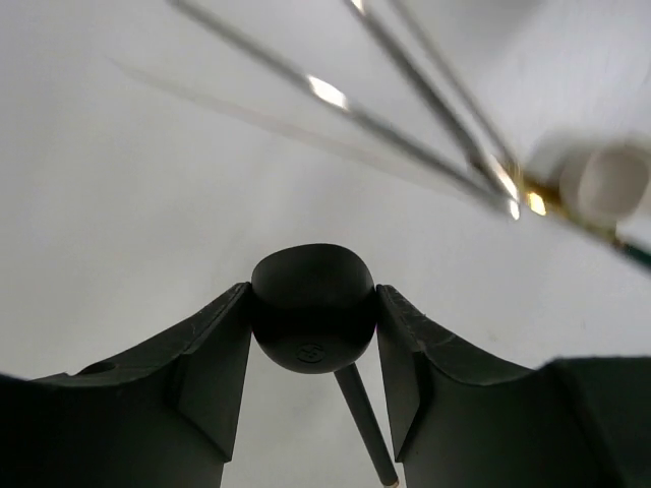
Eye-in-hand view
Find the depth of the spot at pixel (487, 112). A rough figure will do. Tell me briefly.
Around 0.25 m.
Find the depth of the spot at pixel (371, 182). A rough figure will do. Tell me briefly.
Around 0.26 m.
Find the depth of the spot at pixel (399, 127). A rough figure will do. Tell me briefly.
Around 0.25 m.
